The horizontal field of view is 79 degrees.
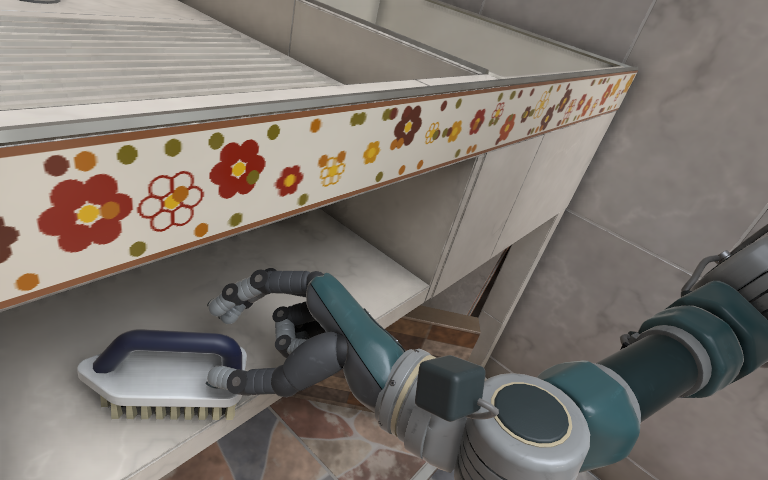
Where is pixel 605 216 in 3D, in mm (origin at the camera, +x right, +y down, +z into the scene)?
(446, -47, 932)

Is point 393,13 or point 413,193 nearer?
point 413,193

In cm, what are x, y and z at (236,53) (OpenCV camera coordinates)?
(-18.6, -23.6, 58.5)

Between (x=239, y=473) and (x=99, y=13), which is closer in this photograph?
(x=99, y=13)

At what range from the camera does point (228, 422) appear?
0.39m

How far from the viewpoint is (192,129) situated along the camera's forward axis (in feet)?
0.72

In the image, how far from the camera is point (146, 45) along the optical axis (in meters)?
0.53

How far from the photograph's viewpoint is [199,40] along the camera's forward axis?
59.0 cm

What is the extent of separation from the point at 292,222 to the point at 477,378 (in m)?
0.46

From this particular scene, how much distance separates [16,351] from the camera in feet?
1.26

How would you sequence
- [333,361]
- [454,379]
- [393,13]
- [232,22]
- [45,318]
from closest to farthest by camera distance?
[454,379], [333,361], [45,318], [232,22], [393,13]

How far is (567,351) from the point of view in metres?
1.07

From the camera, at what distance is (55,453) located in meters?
0.33

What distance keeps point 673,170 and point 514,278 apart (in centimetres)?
37.9

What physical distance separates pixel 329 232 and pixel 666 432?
2.836 feet

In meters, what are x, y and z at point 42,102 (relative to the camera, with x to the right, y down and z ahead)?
(-0.263, -0.106, 0.356)

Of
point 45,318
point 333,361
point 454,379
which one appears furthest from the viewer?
point 45,318

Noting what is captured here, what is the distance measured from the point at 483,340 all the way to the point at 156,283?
86.1 cm

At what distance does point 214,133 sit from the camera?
230mm

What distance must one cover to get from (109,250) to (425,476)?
0.94 meters

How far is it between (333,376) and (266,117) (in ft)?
2.81

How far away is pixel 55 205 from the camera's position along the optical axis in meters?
0.19

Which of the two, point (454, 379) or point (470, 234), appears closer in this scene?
point (454, 379)
